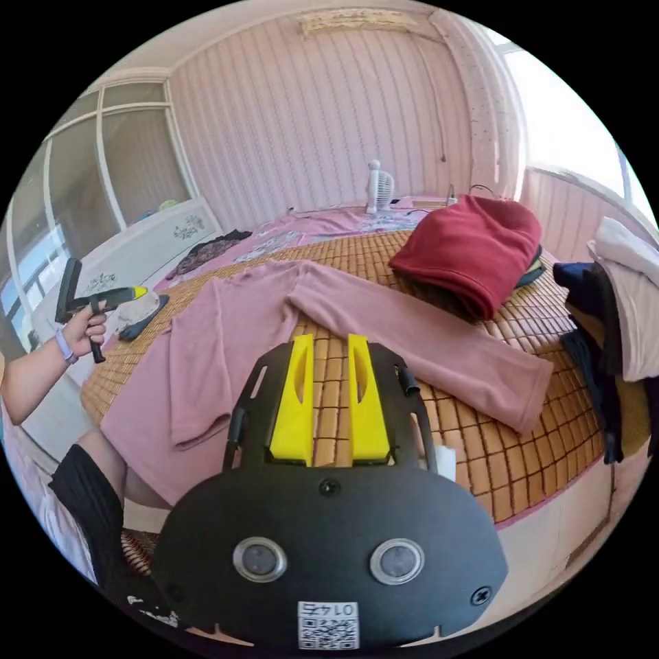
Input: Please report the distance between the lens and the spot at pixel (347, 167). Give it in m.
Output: ~1.384 meters
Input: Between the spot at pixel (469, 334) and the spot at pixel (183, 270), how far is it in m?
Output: ~1.640 meters
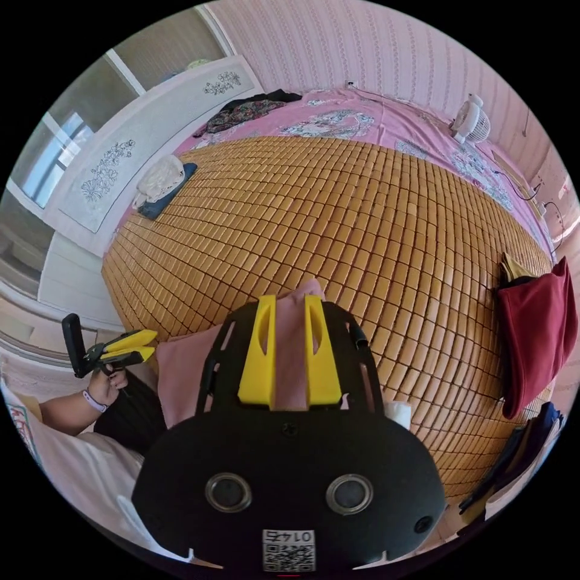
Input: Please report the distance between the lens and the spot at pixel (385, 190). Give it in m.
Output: ~0.315 meters
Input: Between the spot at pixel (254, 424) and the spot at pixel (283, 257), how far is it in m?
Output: ~0.297 meters
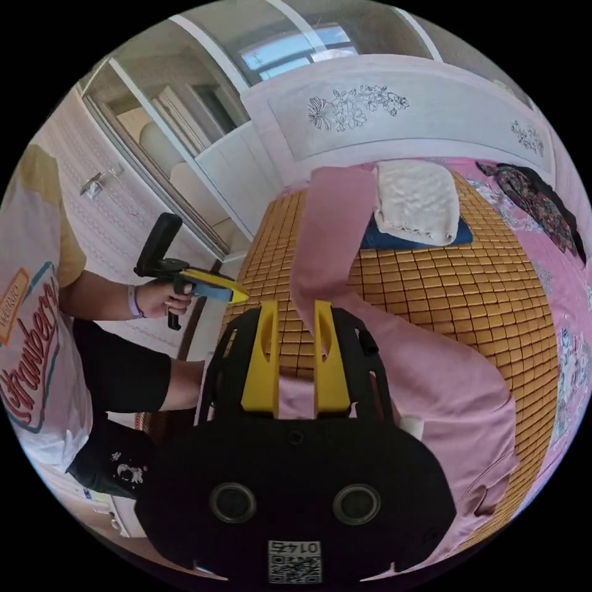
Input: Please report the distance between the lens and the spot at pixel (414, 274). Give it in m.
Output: ~0.285 meters
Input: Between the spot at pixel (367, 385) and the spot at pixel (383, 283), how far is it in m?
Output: ~0.281 meters
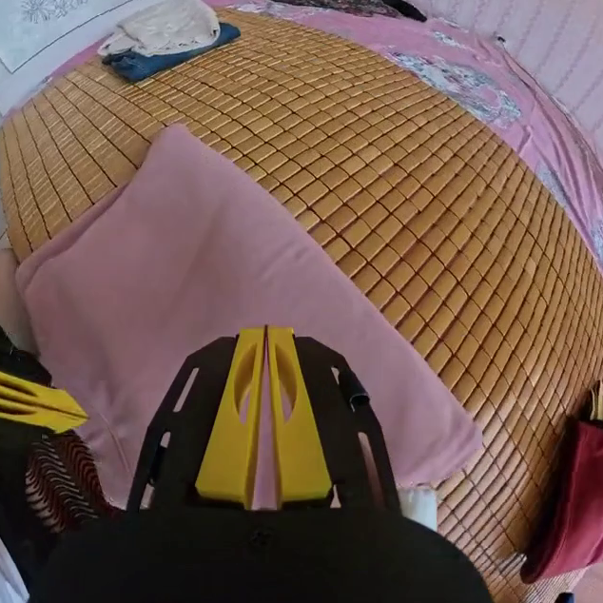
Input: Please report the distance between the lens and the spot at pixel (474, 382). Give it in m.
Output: ~0.284 meters
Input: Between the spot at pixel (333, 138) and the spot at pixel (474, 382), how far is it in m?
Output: ~0.384 meters
